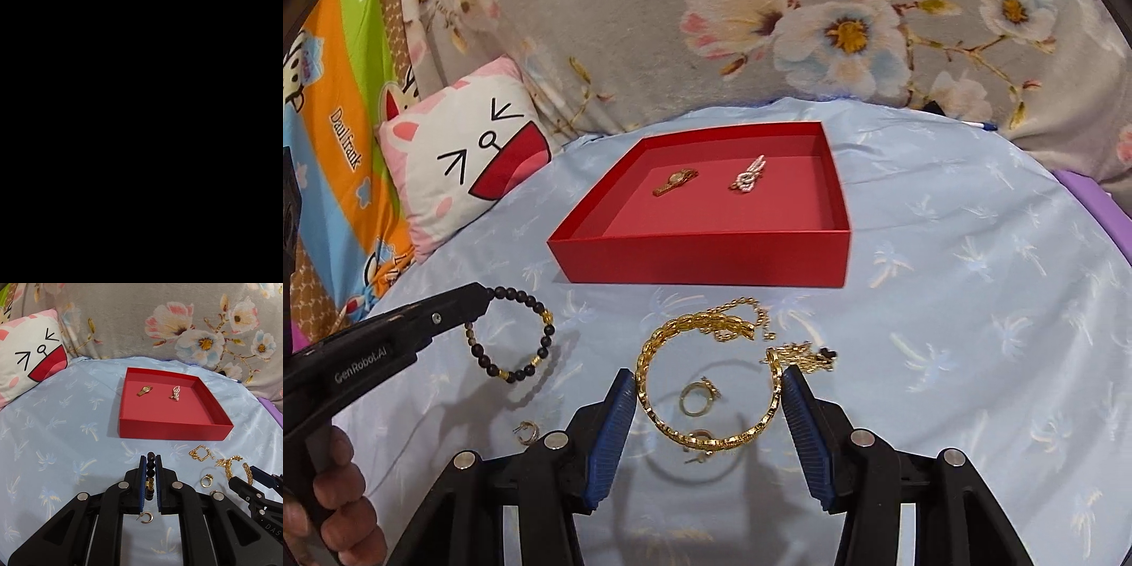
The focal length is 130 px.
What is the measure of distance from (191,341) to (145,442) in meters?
0.468

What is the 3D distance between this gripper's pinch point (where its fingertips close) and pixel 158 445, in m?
0.119

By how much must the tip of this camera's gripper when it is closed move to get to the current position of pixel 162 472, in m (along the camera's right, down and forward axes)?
(0.005, -0.002, -0.043)

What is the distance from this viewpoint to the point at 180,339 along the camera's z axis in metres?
0.448

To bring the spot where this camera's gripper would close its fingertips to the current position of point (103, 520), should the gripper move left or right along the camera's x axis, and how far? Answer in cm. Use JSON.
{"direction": "left", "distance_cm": 2.5}

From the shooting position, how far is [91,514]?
5.6cm

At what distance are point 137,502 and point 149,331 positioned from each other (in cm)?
55.0

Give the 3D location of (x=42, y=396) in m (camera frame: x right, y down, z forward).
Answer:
(-0.303, -0.085, 0.318)

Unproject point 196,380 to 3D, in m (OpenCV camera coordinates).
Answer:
(0.186, -0.152, 0.413)

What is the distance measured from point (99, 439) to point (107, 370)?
0.293m

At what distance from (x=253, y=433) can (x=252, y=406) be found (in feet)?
0.696

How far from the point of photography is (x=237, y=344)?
0.400 m

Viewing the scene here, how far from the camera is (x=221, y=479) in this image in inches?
7.89

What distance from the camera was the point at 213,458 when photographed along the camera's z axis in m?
0.237

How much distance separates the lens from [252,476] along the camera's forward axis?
0.470 feet

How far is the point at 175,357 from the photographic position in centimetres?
52.4

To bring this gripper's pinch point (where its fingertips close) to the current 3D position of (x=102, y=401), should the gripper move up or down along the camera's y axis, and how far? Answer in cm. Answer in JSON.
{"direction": "up", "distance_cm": 9.4}

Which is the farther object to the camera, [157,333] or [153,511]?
[157,333]

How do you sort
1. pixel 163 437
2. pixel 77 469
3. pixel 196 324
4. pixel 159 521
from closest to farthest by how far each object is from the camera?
pixel 159 521 < pixel 77 469 < pixel 163 437 < pixel 196 324

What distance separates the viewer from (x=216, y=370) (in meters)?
0.552

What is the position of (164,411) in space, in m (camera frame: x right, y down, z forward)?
(0.056, -0.031, 0.323)

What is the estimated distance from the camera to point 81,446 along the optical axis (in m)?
0.224

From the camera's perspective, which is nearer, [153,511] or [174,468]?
[153,511]

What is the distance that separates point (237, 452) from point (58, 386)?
535 mm

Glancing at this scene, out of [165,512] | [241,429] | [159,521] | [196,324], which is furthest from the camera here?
[196,324]

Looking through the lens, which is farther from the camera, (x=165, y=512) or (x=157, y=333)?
(x=157, y=333)

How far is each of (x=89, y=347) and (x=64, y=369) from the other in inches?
6.29
